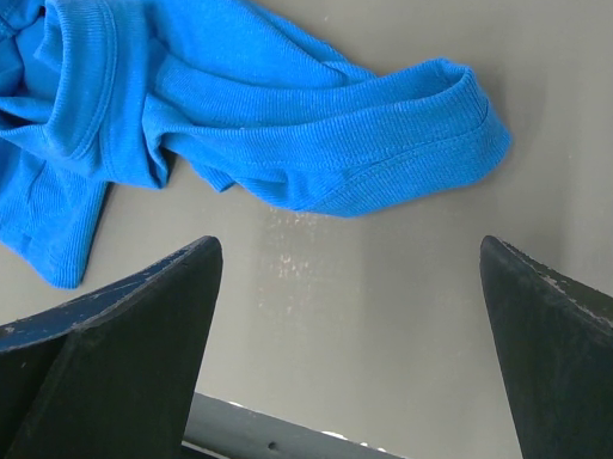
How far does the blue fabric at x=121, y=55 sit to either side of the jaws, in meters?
Should be 0.118 meters to the left.
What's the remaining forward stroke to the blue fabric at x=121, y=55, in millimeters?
Still 121 millimeters.
